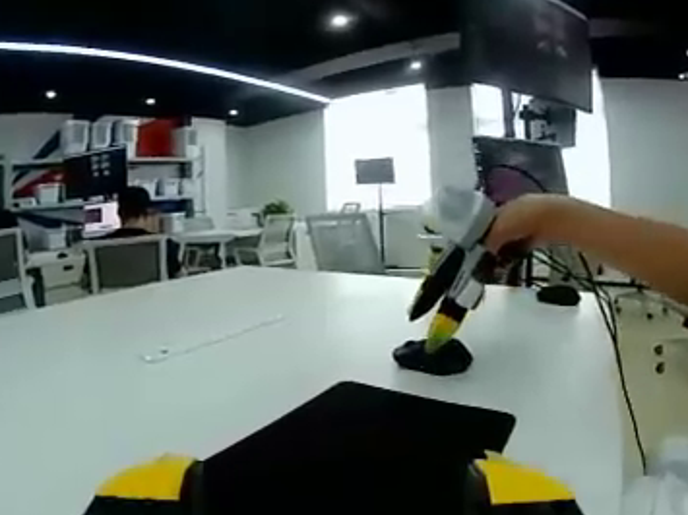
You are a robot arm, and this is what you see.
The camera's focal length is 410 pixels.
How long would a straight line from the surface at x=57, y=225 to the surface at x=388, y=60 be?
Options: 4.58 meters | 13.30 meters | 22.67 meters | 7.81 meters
4.58 meters

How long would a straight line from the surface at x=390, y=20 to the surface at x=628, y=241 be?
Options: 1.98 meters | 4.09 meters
4.09 meters

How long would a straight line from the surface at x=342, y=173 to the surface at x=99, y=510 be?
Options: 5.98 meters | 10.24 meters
5.98 meters

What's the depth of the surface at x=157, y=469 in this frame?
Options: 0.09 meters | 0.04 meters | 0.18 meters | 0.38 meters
0.09 meters

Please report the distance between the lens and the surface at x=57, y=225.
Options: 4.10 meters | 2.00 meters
4.10 meters

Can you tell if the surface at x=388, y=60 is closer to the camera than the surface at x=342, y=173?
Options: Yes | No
Yes

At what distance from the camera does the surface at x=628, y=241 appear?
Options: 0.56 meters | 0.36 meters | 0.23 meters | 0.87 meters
0.36 meters

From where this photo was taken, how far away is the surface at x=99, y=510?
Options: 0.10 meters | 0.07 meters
0.07 meters

